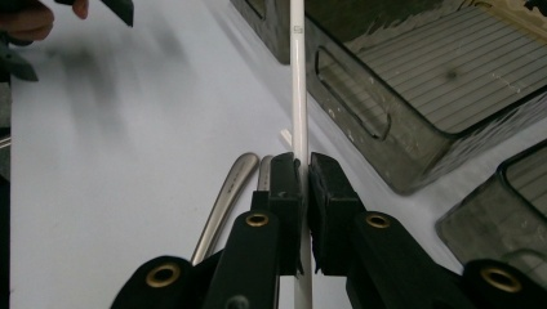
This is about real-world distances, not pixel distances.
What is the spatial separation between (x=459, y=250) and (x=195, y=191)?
0.607 ft

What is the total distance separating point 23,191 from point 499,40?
18.53 inches

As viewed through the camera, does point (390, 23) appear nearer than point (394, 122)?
No

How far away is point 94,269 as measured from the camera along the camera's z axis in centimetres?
19.2

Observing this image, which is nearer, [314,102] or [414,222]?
[414,222]

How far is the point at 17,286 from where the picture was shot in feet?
0.62

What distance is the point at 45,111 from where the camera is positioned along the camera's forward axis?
28.0 centimetres

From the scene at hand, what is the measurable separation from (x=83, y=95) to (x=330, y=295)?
0.30 metres

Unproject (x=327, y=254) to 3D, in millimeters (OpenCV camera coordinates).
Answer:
(14, 26, 72)

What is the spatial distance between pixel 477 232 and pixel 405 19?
0.24 meters

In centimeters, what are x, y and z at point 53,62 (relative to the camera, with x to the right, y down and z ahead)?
(-25.3, -10.6, 32.1)

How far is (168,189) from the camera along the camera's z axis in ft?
0.73

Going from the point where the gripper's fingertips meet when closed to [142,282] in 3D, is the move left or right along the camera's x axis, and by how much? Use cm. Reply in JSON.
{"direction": "left", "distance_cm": 3.3}

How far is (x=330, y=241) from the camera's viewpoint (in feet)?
0.23

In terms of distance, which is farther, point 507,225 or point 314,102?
point 314,102

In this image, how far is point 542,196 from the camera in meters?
0.20

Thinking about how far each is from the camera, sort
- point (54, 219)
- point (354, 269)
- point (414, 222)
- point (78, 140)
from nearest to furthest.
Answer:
point (354, 269) → point (414, 222) → point (54, 219) → point (78, 140)

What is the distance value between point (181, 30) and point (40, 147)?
0.641ft

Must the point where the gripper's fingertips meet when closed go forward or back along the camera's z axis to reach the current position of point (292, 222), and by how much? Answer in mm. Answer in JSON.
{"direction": "back", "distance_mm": 42}

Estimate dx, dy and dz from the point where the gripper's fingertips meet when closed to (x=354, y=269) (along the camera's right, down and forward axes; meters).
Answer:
(0.011, 0.022, -0.044)

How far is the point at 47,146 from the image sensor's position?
0.26 metres

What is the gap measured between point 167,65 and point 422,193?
0.910ft

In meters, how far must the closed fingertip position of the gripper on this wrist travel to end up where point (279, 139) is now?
0.13

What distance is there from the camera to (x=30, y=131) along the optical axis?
10.49 inches

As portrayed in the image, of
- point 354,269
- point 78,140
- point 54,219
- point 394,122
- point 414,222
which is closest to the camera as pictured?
point 354,269

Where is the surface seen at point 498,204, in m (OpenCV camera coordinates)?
(0.108, 0.024, 0.133)

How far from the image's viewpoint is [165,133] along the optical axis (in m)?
0.25
